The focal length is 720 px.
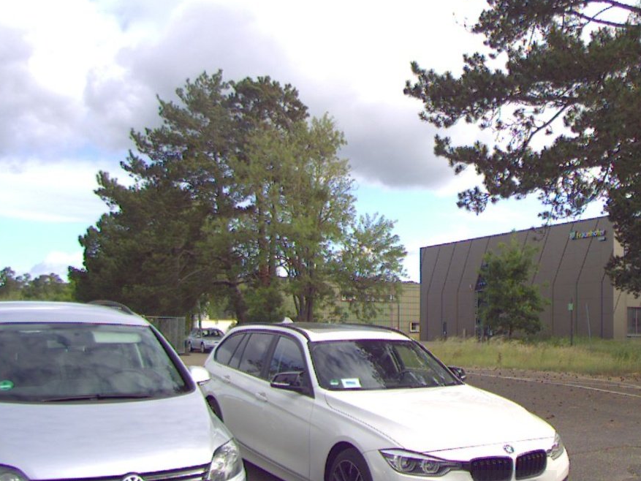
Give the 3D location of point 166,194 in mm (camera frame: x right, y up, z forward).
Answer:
(-10126, 2808, 49701)

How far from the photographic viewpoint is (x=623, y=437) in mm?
8562

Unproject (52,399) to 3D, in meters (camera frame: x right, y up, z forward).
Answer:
(-1.56, -0.90, 4.32)

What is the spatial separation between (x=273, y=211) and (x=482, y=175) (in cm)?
2889

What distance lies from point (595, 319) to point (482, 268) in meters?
13.9

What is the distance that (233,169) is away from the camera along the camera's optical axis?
4910 cm

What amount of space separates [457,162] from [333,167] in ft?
98.3

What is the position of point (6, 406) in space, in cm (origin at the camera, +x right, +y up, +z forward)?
(-171, -88, 407)

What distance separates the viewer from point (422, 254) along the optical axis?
255 feet

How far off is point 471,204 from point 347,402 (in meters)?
15.1

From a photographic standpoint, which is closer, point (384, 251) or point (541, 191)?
point (541, 191)

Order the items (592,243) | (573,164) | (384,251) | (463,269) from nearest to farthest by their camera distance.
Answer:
(573,164)
(384,251)
(592,243)
(463,269)

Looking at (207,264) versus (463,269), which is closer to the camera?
(207,264)

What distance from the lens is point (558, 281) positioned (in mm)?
59000

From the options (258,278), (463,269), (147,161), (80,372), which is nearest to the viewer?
(80,372)

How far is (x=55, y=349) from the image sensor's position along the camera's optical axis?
6.91 meters

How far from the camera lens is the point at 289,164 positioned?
4299 centimetres

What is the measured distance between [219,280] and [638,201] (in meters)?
32.0

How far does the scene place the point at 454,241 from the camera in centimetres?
7274

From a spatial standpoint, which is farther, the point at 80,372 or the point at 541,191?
the point at 541,191

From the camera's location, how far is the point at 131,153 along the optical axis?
50.4m

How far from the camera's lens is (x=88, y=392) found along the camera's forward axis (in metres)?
4.58

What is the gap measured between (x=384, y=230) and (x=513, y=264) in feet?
31.0
